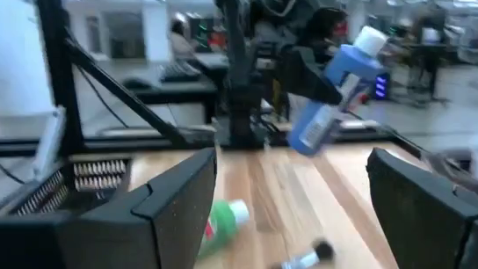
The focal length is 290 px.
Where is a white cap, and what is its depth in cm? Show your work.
Pixel: (370, 40)
Edges: (360, 33), (381, 48)
Apparent size = √((381 − 360)² + (48 − 33)²) = 26 px
Physical size ≈ 2.6 cm
Distance = focal length × physical size ÷ apparent size = 290 × 2.6 ÷ 26 = 29.0 cm
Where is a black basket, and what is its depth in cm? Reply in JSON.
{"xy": [83, 185], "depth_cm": 45.5}
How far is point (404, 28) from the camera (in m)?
4.39
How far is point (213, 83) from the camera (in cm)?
109.8
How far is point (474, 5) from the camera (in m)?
4.39
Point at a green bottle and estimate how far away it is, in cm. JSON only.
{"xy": [229, 215], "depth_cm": 34.0}
